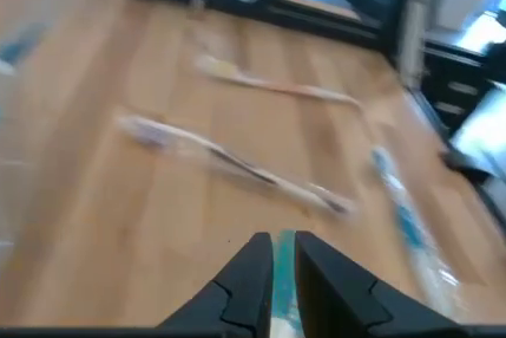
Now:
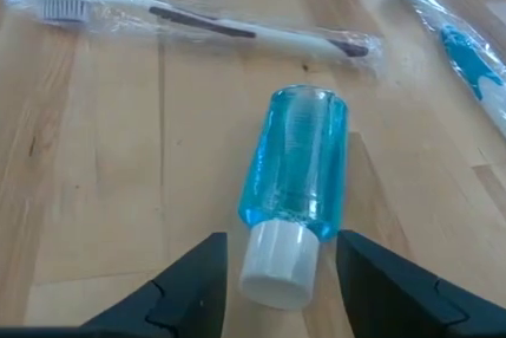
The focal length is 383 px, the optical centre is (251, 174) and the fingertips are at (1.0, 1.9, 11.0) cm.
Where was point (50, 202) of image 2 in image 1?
[134, 273]
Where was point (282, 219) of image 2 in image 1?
[281, 318]
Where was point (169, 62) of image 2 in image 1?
[215, 185]
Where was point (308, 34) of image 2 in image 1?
[310, 191]
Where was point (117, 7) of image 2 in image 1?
[187, 142]
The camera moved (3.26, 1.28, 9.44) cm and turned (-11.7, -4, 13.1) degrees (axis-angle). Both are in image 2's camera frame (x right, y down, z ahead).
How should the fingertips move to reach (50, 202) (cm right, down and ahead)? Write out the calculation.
In image 1: (134, 273)
Lens distortion: small
With the camera's turn undone = (134, 273) rotated by (11.7, 4, -13.1) degrees = (182, 212)
Shift in x = 182 - 50 = 132 px
Pixels from centre = 182 - 251 = -69 px
Depth = (focal length × move right - pixels from centre × move ahead) / shift = (383 × 3.26 - (-69) × 9.44) / 132 = (1248.58 - (-651.36)) / 132 = 1899.94 / 132 = 14.4 cm
Right of the camera = (x - centre x) × depth / focal length = (50 - 251) × 14.4 / 383 = -7.6 cm
Down from the camera = (y - centre y) × depth / focal length = (202 - 174) × 14.4 / 383 = 1.1 cm
Offset = (right, down, depth) - fingertips = (-7.6, 1.1, 14.4) - (1.0, 1.9, 11.0) = (-8.6, -0.8, 3.4) cm
Between the fingers? no
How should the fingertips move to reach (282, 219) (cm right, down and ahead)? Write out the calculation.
In image 1: (281, 318)
Lens distortion: small
With the camera's turn undone = (281, 318) rotated by (11.7, 4, -13.1) degrees = (328, 223)
Shift in x = 328 - 282 = 46 px
Pixels from centre = 328 - 251 = 77 px
Depth = (focal length × move right - pixels from centre × move ahead) / shift = (383 × 3.26 - 77 × 9.44) / 46 = (1248.58 - 726.88) / 46 = 521.7 / 46 = 11.3 cm
Right of the camera = (x - centre x) × depth / focal length = (282 - 251) × 11.3 / 383 = 0.9 cm
Down from the camera = (y - centre y) × depth / focal length = (219 - 174) × 11.3 / 383 = 1.3 cm
Offset = (right, down, depth) - fingertips = (0.9, 1.3, 11.3) - (1.0, 1.9, 11.0) = (-0.1, -0.6, 0.3) cm
Between the fingers? maybe
